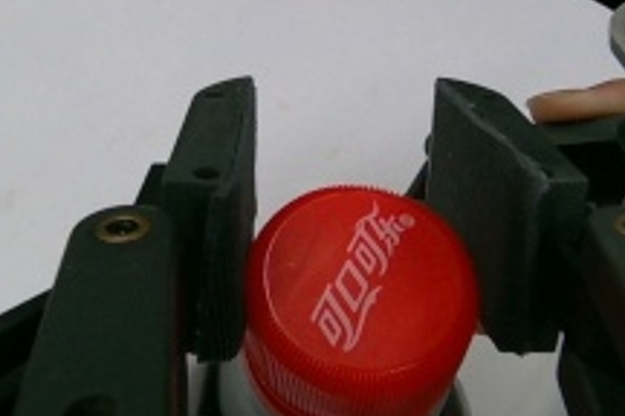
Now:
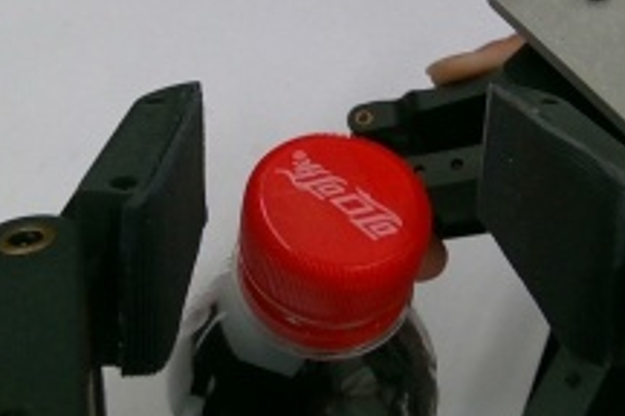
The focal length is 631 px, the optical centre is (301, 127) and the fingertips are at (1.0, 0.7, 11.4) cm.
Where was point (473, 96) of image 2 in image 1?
[578, 144]
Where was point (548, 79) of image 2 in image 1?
out of view
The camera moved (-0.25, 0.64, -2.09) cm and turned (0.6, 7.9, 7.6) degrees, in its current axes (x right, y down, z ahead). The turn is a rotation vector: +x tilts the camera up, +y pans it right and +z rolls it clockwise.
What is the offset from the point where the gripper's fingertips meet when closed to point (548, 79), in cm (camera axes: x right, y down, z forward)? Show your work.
Match in image 1: out of view, so can't triangulate
Estimated depth ≈ 12.5 cm
Right of the camera = (x − centre x) × depth / focal length = (548 − 301) × 12.5 / 631 = 4.9 cm
Down from the camera = (y − centre y) × depth / focal length = (79 − 127) × 12.5 / 631 = -1.0 cm
From the fingertips = (right, down, depth) − fingertips = (4.9, -1.0, 12.5) − (1.0, 0.7, 11.4) = (3.9, -1.7, 1.1) cm
Between the fingers? no
